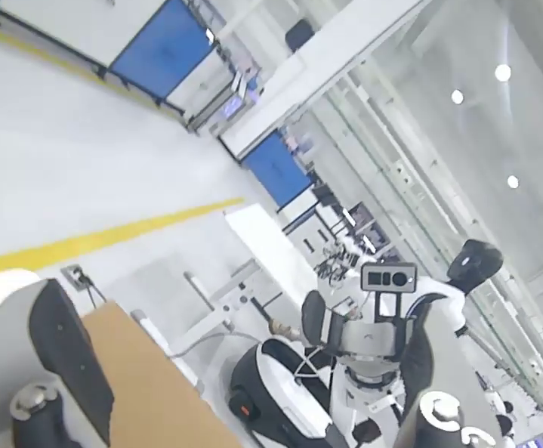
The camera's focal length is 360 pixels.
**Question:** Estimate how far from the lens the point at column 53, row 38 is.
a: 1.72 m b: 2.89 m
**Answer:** b

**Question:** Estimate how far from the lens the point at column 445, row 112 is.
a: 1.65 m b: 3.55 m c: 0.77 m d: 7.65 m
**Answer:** d

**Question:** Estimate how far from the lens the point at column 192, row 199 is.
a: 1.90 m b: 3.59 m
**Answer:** b

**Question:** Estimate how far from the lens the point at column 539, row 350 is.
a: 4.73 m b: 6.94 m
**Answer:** b

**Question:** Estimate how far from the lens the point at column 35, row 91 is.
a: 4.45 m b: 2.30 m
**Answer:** b

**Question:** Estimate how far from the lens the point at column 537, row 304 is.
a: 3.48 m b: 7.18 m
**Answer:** b

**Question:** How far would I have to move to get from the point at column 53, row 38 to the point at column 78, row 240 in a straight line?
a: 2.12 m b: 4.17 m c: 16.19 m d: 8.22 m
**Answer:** a

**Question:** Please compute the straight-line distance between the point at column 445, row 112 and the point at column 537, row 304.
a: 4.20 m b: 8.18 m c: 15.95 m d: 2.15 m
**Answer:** a

